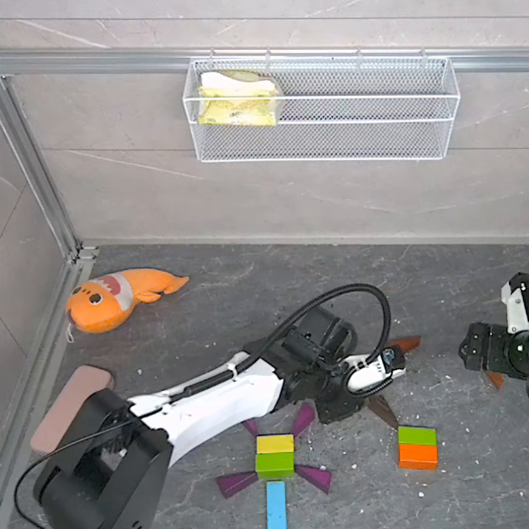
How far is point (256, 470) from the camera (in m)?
0.878
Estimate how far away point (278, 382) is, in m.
0.624
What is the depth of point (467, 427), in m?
0.950
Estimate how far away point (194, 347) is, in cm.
106.7
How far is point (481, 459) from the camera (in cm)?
92.0
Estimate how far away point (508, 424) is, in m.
0.960
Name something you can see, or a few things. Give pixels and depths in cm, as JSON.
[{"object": "orange rectangular block", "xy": [414, 457], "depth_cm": 89.7}, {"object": "purple wedge block", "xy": [243, 479], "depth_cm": 87.3}]
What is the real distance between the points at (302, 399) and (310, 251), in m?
0.570
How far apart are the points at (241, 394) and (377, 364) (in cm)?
25.2
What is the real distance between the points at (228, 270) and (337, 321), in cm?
52.1
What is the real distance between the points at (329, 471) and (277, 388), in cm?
33.6
